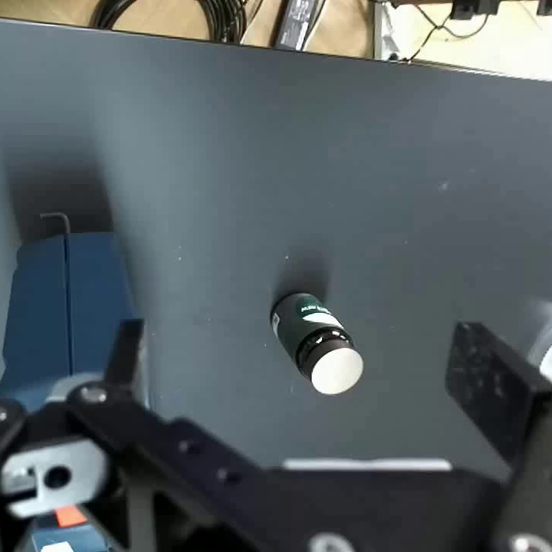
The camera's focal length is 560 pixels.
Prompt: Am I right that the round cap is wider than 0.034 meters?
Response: yes

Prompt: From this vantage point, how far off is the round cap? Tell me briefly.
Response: Somewhere near 0.562 meters.

